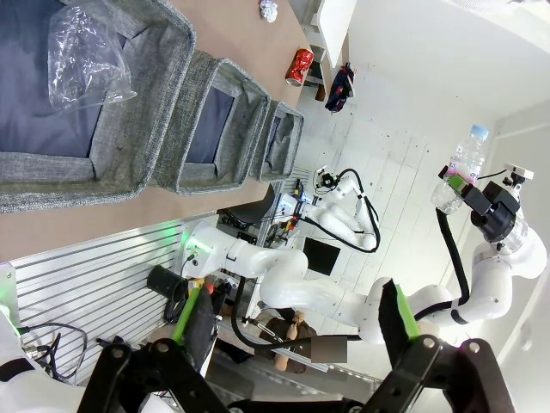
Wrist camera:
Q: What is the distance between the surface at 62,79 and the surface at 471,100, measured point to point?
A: Around 390 cm.
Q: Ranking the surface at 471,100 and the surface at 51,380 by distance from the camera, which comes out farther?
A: Probably the surface at 471,100.
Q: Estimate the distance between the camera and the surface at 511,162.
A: 258 cm.
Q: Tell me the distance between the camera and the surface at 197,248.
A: Depth: 99 cm.
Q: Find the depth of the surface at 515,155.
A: It's 253 cm away.
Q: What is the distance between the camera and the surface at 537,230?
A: About 184 cm from the camera.
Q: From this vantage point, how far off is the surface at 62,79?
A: Its depth is about 26 cm.
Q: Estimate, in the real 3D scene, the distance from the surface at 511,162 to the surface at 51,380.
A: Approximately 364 cm.
